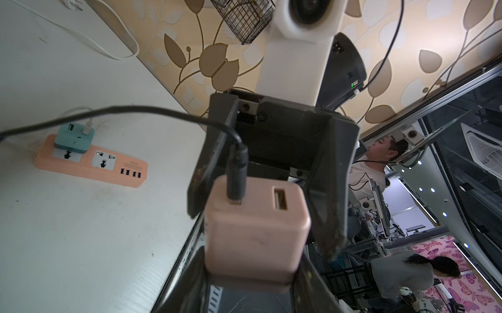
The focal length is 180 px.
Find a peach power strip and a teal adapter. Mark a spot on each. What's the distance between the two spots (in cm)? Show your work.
Peach power strip: pixel (103, 165), depth ≈ 32.7 cm
Teal adapter: pixel (70, 140), depth ≈ 28.1 cm
Difference in the image plane ≈ 4.3 cm
Depth difference = 32.7 - 28.1 = 4.6 cm
Straight-line distance = √(difference in the image plane² + depth difference²) = √(4.3² + 4.6²) = 6.3 cm
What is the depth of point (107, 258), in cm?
29.2
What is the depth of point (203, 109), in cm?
73.2
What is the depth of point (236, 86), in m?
0.67
